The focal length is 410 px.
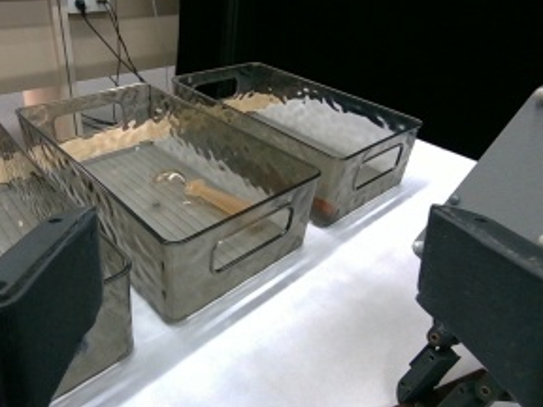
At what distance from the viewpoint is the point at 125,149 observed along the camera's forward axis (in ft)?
1.575

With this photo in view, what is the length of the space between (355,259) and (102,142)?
0.308 m

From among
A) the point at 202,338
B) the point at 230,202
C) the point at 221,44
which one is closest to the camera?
the point at 202,338

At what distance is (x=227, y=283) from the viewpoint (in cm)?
30.7

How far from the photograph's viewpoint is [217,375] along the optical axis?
257 mm

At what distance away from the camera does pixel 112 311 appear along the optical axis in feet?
0.736

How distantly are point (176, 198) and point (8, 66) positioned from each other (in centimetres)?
127.4

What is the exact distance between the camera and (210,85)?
0.547 m

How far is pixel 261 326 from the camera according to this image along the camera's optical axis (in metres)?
0.295

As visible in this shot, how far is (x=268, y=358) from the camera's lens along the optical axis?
0.273 meters

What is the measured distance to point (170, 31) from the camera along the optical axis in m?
1.637

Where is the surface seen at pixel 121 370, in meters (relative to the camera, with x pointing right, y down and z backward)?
(-0.095, 0.105, -0.250)

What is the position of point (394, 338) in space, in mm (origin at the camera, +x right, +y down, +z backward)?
(87, 96, -303)

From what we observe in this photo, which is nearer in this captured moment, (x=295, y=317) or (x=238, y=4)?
(x=295, y=317)

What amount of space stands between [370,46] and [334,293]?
756mm

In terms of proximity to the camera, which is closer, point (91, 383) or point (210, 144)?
point (91, 383)

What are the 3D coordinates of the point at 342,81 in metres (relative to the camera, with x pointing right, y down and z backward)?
(0.169, -0.296, -1.012)

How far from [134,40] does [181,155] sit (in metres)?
1.308

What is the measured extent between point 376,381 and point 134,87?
381 millimetres

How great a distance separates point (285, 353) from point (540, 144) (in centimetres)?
19.3

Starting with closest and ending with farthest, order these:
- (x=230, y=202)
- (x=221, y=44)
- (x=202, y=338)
(x=202, y=338) < (x=230, y=202) < (x=221, y=44)

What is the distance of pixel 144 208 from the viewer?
0.390 metres

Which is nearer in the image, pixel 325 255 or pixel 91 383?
pixel 91 383
